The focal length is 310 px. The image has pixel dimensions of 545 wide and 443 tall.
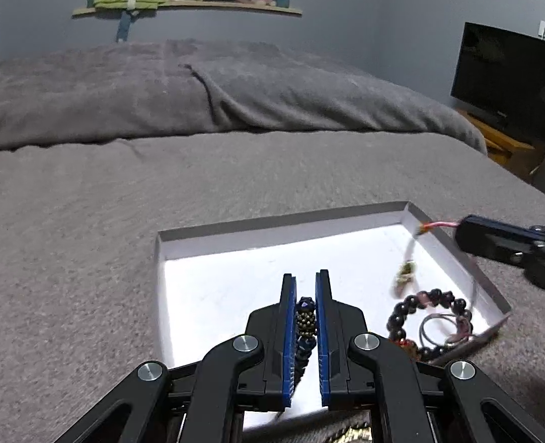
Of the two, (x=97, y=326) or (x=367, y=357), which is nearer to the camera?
(x=367, y=357)

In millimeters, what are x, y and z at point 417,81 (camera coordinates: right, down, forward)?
(986, -964, 1810)

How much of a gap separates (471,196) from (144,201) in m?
0.523

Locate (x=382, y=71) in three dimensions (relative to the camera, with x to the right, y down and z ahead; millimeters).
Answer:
(846, -1189, 2133)

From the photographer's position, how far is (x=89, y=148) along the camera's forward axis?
51.2 centimetres

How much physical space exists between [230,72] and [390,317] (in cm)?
59.6

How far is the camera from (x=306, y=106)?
2.079 ft

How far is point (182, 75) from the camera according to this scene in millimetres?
613

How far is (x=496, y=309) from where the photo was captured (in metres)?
0.234

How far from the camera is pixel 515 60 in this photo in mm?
935

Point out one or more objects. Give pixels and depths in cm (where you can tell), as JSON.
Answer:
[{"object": "shallow white box", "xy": [286, 226], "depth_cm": 32.0}, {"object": "dark beaded bracelet", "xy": [304, 327]}]

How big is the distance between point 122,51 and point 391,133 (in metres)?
0.931

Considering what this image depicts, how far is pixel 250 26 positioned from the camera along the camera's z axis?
6.082 ft

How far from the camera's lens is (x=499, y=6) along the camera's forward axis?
41.27 inches

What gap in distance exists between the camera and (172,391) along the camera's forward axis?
0.071 metres

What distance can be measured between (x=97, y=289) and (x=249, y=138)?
41.4 centimetres

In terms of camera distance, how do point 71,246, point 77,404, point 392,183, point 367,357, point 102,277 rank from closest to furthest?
point 367,357, point 77,404, point 102,277, point 71,246, point 392,183
